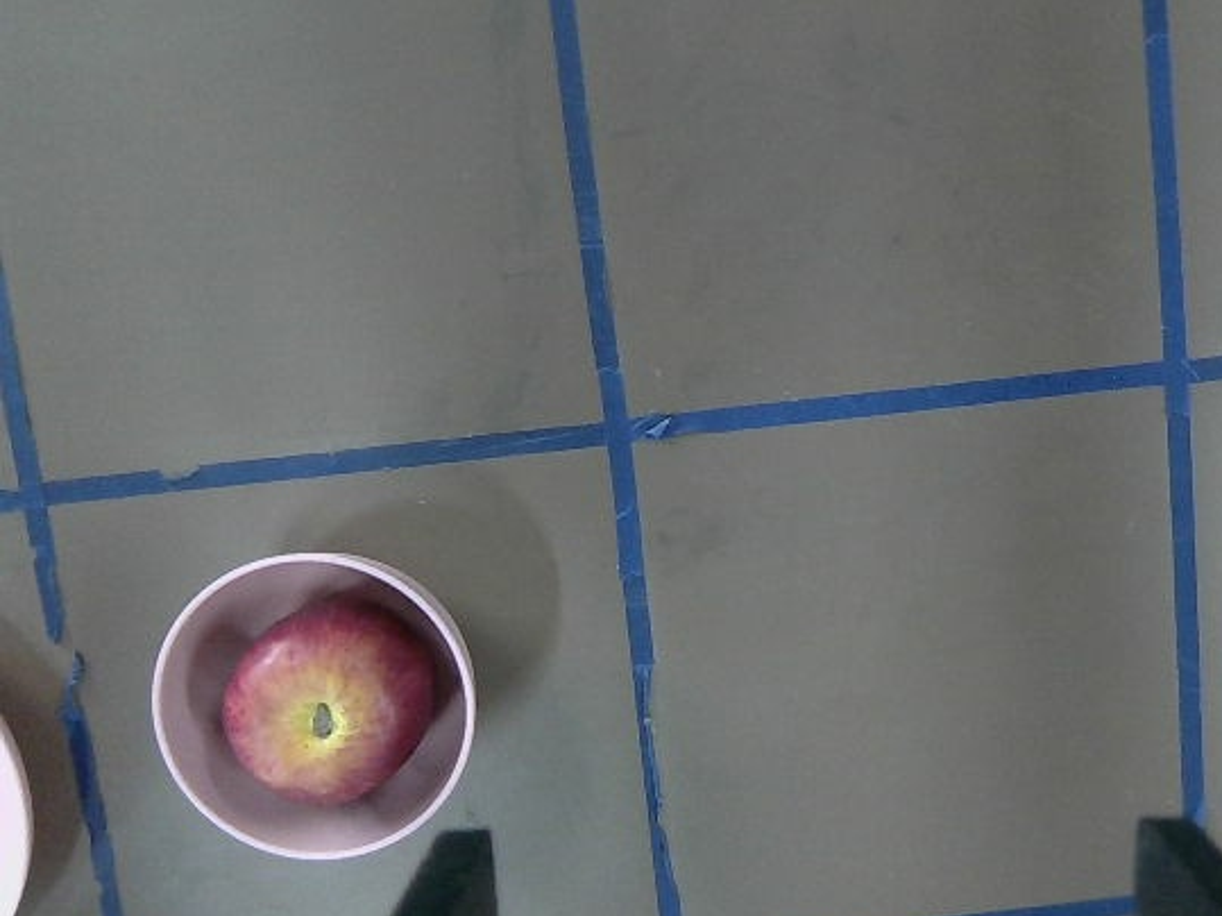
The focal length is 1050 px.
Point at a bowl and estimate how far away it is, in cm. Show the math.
Position in the image: (259, 592)
Edges: (314, 554), (314, 858)
Apparent span = 858 - 554 = 304 px
Actual span: about 11.7 cm
Distance from the camera = focal length * actual span / apparent span = 1050 * 11.7 / 304 = 40.4 cm
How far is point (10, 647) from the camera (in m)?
0.443
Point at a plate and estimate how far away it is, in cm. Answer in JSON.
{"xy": [17, 830], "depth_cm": 43.0}
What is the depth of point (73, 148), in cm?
41.7
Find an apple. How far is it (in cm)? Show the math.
Position in the image: (329, 692)
Edges: (262, 637), (400, 765)
Apparent span = sqrt((400 - 262)^2 + (765 - 637)^2) = 188 px
Actual span: about 6.9 cm
Distance from the camera = focal length * actual span / apparent span = 1050 * 6.9 / 188 = 38.5 cm
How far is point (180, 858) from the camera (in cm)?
45.8
